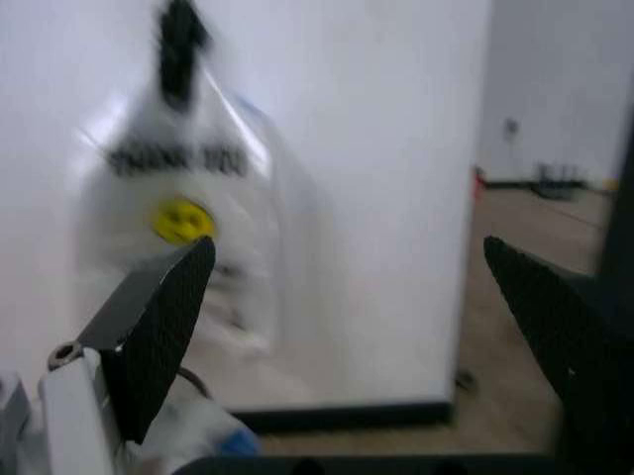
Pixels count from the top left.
Q: Please report the distance between the lens and the spot at pixel <617, 72>.
Options: 55.5 in | 102.9 in
A: 102.9 in
Q: What's the z-distance of the spot at pixel <95, 385> from the camera?
Options: 1.5 in | 4.1 in | 2.4 in | 6.9 in
A: 2.4 in
Q: Which is nearer in depth, the spot at pixel <357, 128> or the spot at pixel <475, 404>?
Options: the spot at pixel <475, 404> | the spot at pixel <357, 128>
A: the spot at pixel <357, 128>
Q: Need the farther of the spot at pixel <403, 433> and the spot at pixel <543, 23> from the camera.
Options: the spot at pixel <403, 433> | the spot at pixel <543, 23>
A: the spot at pixel <543, 23>
Q: Kindly provide the distance between the spot at pixel <617, 72> and the spot at pixel <95, 385>.
Options: 147.4 in | 565.5 in | 288.7 in
A: 147.4 in
Q: How much distance separates the camera from the spot at pixel <335, 361>?
Options: 25.8 in | 18.3 in
A: 25.8 in
Q: Estimate the true distance between the spot at pixel <475, 404> and the spot at pixel <357, 128>.
Options: 23.1 in | 10.7 in
A: 23.1 in
